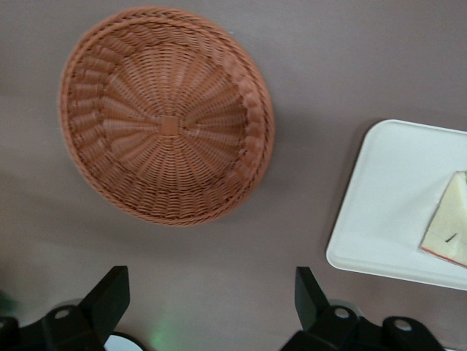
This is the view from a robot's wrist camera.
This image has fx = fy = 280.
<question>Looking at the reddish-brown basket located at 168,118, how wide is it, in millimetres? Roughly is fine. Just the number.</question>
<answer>287</answer>
